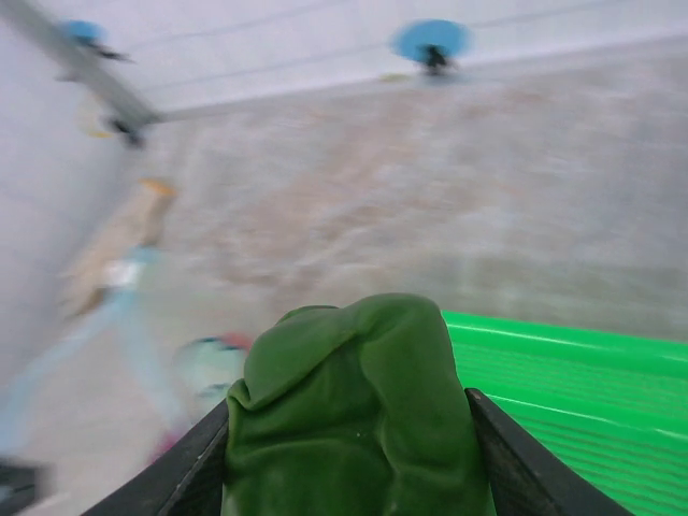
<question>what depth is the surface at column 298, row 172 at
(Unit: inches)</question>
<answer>21.7 inches</answer>
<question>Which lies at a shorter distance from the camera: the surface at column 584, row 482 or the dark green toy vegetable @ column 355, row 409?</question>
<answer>the surface at column 584, row 482</answer>
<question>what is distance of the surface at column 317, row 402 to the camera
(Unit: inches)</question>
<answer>3.4 inches</answer>
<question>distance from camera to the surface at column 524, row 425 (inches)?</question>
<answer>12.7 inches</answer>
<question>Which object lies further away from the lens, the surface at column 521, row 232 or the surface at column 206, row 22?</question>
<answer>the surface at column 206, row 22</answer>
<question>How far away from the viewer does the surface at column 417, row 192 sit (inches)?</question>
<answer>18.1 inches</answer>
